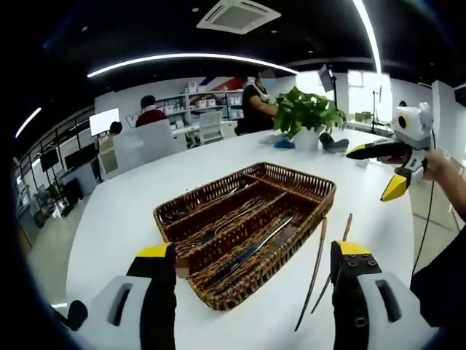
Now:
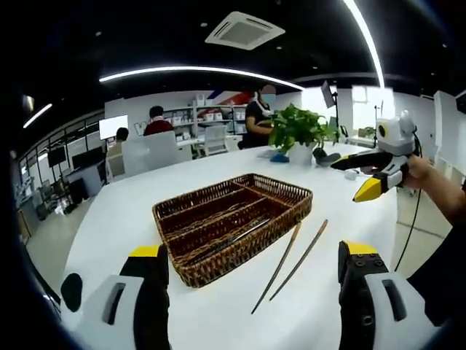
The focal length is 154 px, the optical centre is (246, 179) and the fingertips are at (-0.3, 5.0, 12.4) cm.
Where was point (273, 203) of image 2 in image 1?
[297, 198]
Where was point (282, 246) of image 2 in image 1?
[313, 248]
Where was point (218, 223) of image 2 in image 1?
[239, 228]
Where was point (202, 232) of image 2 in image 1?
[221, 242]
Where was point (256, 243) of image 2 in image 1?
[289, 249]
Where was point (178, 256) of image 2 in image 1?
[194, 273]
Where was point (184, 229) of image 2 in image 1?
[195, 235]
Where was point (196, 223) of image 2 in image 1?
[208, 227]
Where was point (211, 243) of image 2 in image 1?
[232, 253]
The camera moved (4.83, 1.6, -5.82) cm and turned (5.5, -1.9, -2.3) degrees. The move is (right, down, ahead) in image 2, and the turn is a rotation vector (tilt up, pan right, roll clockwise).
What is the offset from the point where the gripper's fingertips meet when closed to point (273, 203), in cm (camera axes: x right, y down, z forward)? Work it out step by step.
In image 1: (297, 198)
Lens distortion: small
With the camera's turn undone = (297, 198) rotated by (-5.5, 1.9, 2.3) degrees = (303, 216)
Parallax in x = 303 - 273 = 30 px
Pixels from centre = 303 - 246 = 57 px
Depth = (focal length · move right - pixels from centre · move ahead) / parallax = (154 · 4.83 - 57 · (-5.82)) / 30 = (743.82 - (-331.74)) / 30 = 1075.56 / 30 = 35.9 cm
Right of the camera = (x - centre x) · depth / focal length = (273 - 246) · 35.9 / 154 = 6.3 cm
Down from the camera = (y - centre y) · depth / focal length = (203 - 179) · 35.9 / 154 = 5.6 cm
Offset = (right, down, depth) - fingertips = (6.3, 5.6, 35.9) - (-0.3, 5.0, 12.4) = (6.6, 0.6, 23.5) cm
Would closing now pinch that exact spot? no
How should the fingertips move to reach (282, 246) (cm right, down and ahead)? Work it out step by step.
In image 1: (313, 248)
Lens distortion: too large to triangulate
Depth by eye ≈ 27.2 cm
Right of the camera ≈ 6.9 cm
Down from the camera ≈ 13.1 cm
Offset = (right, down, depth) - fingertips = (6.9, 13.1, 27.2) - (-0.3, 5.0, 12.4) = (7.2, 8.1, 14.8) cm
Would closing now pinch that exact spot? no
